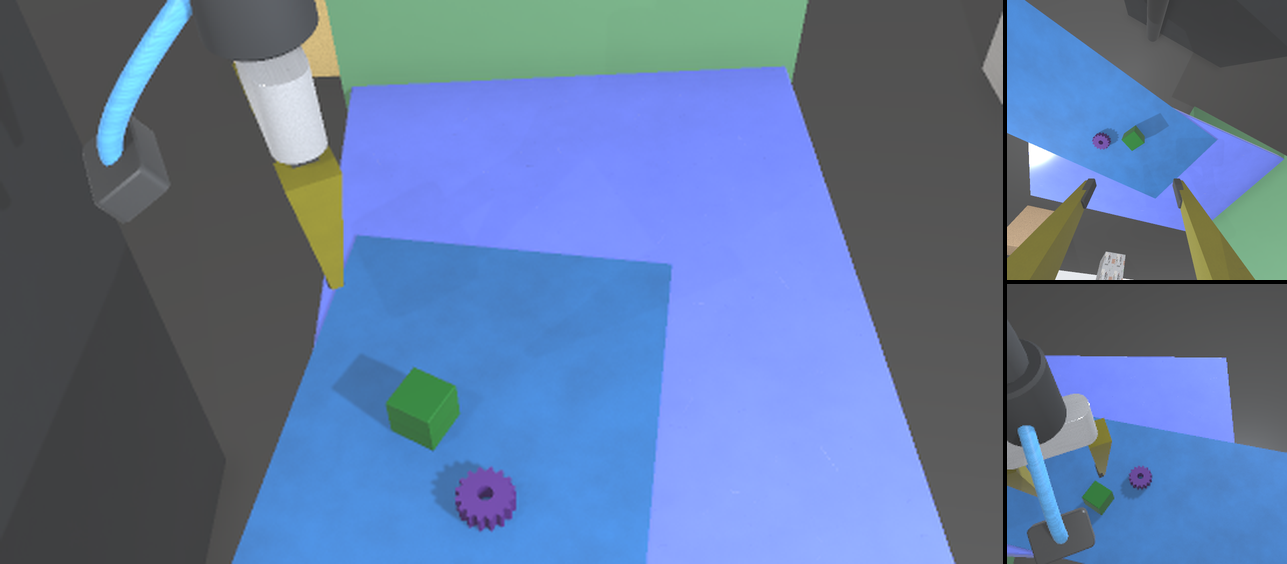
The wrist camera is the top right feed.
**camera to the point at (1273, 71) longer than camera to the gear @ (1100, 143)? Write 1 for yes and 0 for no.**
1

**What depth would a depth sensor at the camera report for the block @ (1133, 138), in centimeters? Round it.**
Maybe 29 centimetres.

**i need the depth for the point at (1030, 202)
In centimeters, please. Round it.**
Maybe 170 centimetres.

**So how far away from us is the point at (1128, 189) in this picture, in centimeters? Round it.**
It's roughly 44 centimetres from the lens.

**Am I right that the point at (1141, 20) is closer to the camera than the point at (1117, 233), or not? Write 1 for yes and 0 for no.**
1

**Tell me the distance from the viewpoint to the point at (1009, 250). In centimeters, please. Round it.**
Approximately 141 centimetres.

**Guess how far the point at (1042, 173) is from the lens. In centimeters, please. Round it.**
Approximately 40 centimetres.

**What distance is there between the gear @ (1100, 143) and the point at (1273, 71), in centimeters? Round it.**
I'd say 146 centimetres.

